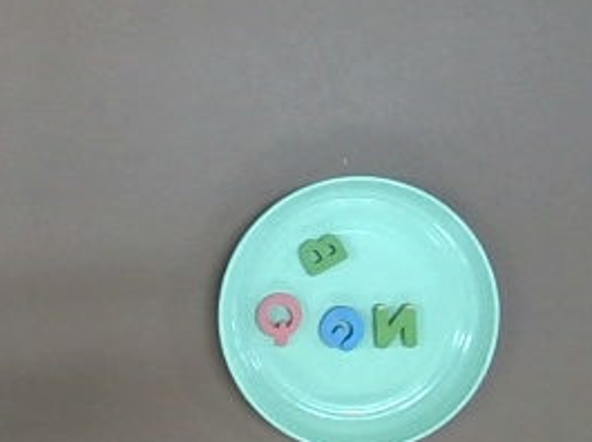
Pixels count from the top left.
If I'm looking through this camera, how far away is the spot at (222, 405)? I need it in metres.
The estimated depth of the spot at (222, 405) from the camera is 0.645 m.
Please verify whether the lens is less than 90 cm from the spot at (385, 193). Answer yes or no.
yes
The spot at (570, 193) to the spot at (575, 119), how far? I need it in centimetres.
The estimated distance from the spot at (575, 119) to the spot at (570, 193) is 5.4 cm.
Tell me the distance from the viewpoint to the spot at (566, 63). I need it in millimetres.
In this image, the depth of the spot at (566, 63) is roughly 659 mm.
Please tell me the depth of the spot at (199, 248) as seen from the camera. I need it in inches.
Seen from the camera, the spot at (199, 248) lies at a depth of 25.0 in.
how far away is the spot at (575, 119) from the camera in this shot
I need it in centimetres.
From where the picture was taken, the spot at (575, 119) is about 66.2 cm away.
